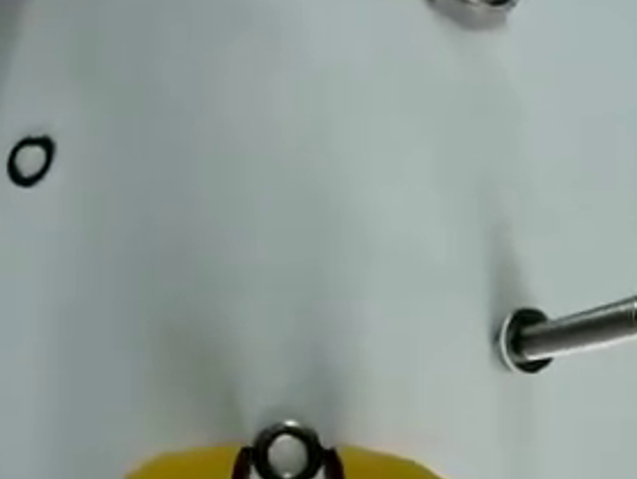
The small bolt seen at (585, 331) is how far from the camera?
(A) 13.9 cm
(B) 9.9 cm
B
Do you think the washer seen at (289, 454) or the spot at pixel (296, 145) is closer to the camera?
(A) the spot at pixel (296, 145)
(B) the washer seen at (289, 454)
B
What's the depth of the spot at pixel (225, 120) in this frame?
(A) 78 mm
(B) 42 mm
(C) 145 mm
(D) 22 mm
C
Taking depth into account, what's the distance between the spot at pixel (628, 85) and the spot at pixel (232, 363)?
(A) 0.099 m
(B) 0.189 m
B
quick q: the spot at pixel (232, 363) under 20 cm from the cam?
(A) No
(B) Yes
B
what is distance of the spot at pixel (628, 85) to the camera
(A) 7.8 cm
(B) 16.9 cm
B
